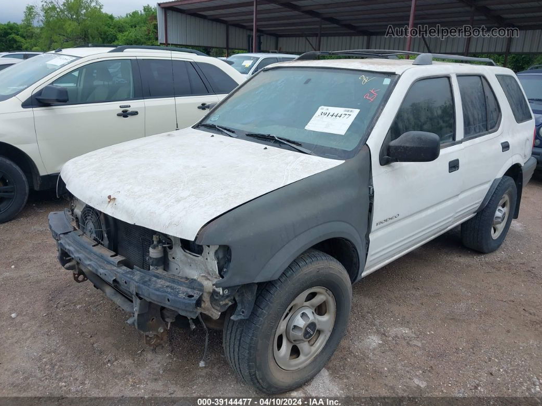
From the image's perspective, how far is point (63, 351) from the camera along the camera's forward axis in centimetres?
291

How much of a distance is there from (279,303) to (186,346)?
105cm

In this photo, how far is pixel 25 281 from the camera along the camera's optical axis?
3.77 metres

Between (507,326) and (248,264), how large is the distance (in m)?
2.41

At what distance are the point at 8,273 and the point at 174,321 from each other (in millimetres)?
2336

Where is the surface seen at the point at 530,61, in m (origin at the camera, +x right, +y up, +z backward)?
(13.45, 7.31, -22.86)

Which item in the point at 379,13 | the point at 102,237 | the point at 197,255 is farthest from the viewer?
the point at 379,13

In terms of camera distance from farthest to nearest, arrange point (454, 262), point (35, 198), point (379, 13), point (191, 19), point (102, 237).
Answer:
point (191, 19)
point (379, 13)
point (35, 198)
point (454, 262)
point (102, 237)

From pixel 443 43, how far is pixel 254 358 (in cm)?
2111

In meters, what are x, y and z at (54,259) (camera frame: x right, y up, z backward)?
(-2.04, -0.53, -4.17)

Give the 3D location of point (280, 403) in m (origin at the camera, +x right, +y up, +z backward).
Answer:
(0.06, -1.15, -2.55)

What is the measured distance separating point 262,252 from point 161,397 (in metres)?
1.12

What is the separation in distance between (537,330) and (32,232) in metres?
4.83

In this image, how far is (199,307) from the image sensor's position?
83.5 inches

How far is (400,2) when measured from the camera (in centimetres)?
1391

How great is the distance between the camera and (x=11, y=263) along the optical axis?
13.3 feet

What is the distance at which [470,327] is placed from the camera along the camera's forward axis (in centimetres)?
337

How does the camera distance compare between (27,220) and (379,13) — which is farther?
(379,13)

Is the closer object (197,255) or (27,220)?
(197,255)

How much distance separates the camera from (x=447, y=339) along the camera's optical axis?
10.5 ft

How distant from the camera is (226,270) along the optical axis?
214 centimetres

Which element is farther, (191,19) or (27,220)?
(191,19)

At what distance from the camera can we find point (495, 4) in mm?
13516
